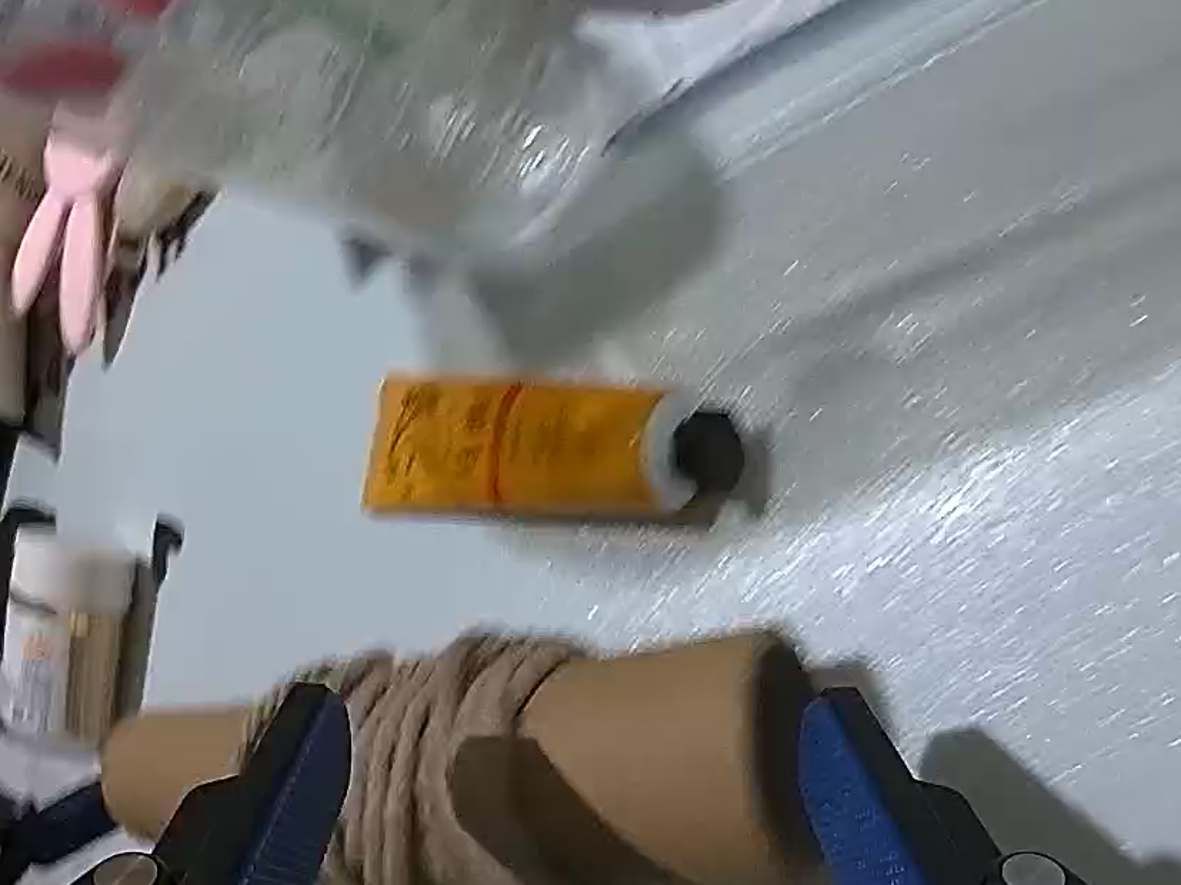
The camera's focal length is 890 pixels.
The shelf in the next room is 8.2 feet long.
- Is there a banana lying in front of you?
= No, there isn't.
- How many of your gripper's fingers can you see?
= I can see two gripper fingers.
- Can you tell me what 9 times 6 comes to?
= It's 54.
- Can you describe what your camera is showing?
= A small orange tube with a black cap lies on a pale surface, with a brown cardboard-coloured roll wrapped in cord between my gripper fingers and assorted items along the left side.
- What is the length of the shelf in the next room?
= The shelf in the next room is 8.2 feet long.
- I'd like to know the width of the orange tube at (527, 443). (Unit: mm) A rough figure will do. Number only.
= 27
